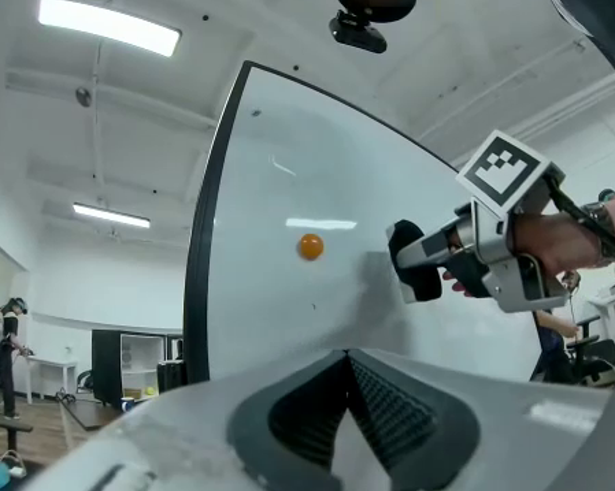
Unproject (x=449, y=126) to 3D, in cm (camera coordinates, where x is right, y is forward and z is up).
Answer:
(178.3, 203.7, 154.9)

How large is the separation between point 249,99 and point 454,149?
10.257 feet

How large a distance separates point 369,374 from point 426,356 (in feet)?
0.806

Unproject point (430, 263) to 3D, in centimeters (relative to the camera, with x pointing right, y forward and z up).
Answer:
(13.8, 20.7, -2.1)

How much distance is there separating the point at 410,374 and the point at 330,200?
25.8 cm

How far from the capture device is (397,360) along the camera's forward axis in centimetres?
8.7

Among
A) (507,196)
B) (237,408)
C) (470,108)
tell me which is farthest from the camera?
(470,108)

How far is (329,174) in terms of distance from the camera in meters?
0.323

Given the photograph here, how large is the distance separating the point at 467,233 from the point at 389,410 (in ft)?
0.593

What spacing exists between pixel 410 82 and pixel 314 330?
2.915m

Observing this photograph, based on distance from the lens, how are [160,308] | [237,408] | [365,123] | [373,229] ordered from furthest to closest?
[160,308]
[365,123]
[373,229]
[237,408]

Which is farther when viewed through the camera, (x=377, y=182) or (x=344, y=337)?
(x=377, y=182)

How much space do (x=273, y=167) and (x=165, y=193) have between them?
3814 millimetres

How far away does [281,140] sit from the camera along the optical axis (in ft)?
1.016

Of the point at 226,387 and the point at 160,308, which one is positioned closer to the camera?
the point at 226,387

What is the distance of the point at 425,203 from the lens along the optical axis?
43.9 centimetres

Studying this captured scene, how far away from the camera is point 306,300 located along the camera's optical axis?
0.217m

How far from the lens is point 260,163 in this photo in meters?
0.270

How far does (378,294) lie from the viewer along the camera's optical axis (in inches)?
10.29

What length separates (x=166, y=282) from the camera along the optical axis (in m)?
3.566

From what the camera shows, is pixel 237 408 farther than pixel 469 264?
No

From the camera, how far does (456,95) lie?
1.923 m

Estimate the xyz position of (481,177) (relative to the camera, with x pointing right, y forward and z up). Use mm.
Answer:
(156, 143, 63)
